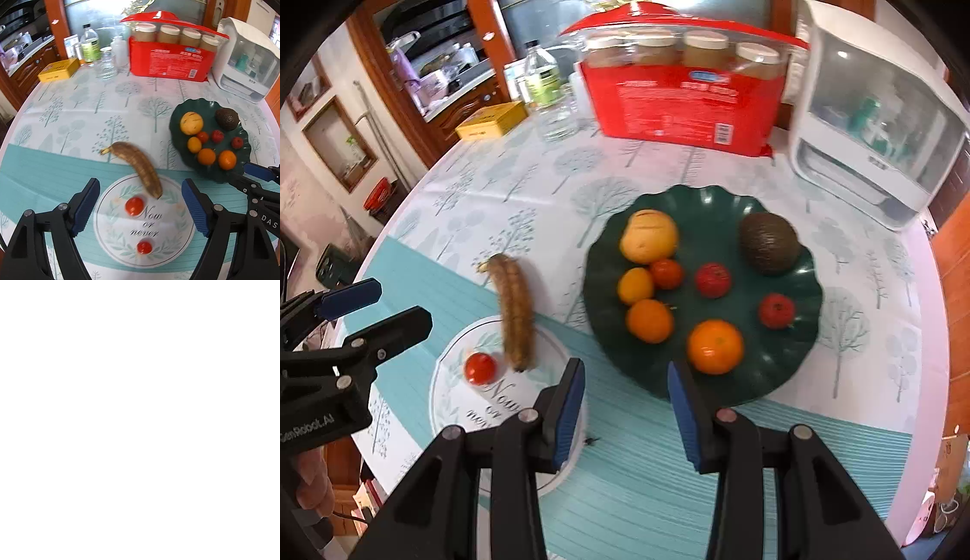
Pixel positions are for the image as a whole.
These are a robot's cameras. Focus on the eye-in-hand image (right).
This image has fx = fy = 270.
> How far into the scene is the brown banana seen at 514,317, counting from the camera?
It's roughly 23.7 centimetres from the lens.
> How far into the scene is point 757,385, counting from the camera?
It's roughly 19.1 centimetres from the lens.
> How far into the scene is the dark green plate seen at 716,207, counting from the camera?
It's roughly 28.5 centimetres from the lens.
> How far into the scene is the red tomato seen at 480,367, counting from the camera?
It's roughly 22.8 centimetres from the lens.
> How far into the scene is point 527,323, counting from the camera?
It's roughly 24.2 centimetres from the lens.
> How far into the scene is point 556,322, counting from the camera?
It's roughly 26.5 centimetres from the lens.
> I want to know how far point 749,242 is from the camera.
The depth is 23.0 centimetres.
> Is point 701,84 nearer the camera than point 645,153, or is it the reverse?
That would be point 701,84.
